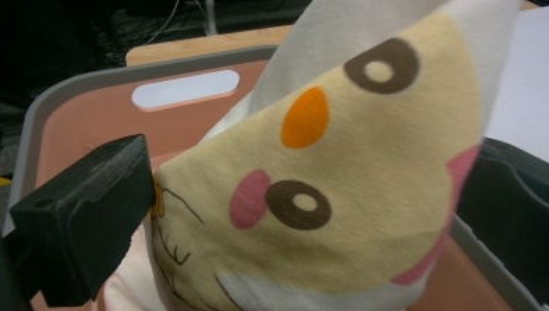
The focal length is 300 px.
deeper object, pixel [236, 3] vs pixel [21, 78] - Pixel [236, 3].
pixel [211, 43] distance from viewpoint - 18 inches.
depth reading for pixel [53, 21] - 47 inches.
pixel [514, 239] or pixel [91, 133] in front - Pixel [514, 239].
distance pixel [236, 3] to pixel [53, 21] - 49 inches.
